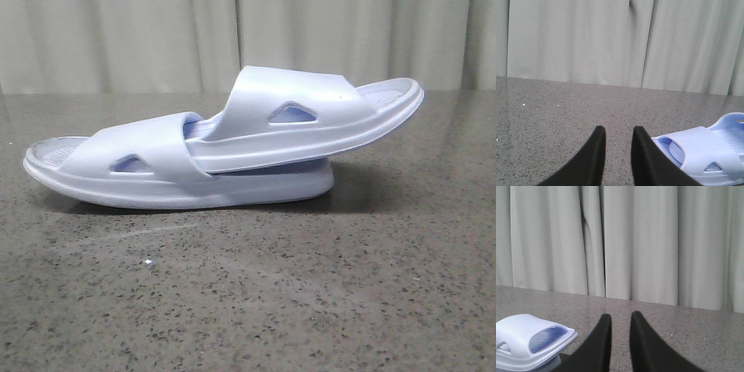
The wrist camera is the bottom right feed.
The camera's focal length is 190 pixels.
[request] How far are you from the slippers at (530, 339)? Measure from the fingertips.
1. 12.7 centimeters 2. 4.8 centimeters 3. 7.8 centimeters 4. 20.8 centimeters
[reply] 4. 20.8 centimeters
